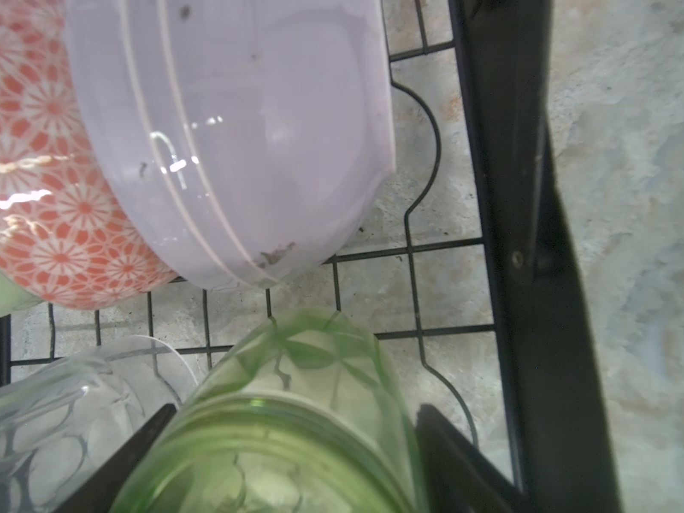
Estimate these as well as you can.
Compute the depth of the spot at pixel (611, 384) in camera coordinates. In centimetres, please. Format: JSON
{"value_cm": 15.4}
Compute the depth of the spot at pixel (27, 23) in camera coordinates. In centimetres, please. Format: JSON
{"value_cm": 6.2}
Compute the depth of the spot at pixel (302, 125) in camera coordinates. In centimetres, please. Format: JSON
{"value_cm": 6.3}
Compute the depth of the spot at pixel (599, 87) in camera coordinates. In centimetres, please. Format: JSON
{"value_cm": 16.5}
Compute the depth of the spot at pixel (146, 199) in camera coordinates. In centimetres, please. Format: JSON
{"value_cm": 6.0}
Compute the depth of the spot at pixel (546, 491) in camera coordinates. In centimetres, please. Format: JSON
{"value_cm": 11.2}
